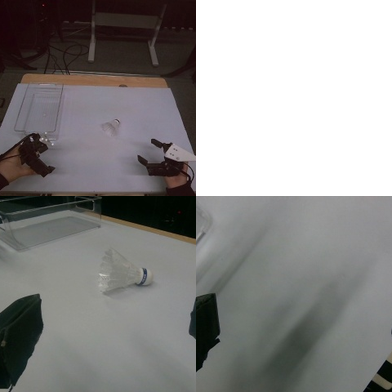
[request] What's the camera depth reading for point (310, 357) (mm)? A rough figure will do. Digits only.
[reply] 153
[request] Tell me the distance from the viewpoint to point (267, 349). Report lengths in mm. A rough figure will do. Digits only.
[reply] 150
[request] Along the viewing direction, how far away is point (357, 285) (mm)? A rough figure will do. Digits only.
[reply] 157
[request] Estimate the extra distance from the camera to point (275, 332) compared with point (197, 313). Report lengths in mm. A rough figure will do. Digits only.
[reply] 80
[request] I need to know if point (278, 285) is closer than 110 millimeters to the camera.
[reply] No
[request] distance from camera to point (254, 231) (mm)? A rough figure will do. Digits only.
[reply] 150
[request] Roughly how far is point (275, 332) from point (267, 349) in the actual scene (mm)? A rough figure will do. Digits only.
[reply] 16
